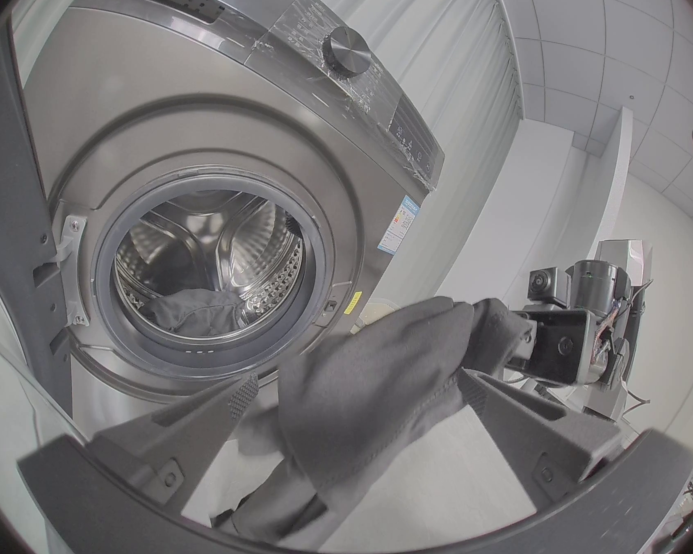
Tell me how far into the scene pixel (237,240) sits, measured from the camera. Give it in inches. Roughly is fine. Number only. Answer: 20
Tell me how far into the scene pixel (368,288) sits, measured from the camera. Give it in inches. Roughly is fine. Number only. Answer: 17
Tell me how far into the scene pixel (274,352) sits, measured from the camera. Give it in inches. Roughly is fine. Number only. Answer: 15
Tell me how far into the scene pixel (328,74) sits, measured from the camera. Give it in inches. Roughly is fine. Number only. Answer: 7
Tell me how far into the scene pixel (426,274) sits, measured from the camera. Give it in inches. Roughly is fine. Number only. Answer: 79
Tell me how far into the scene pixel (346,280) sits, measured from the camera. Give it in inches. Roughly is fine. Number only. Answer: 15
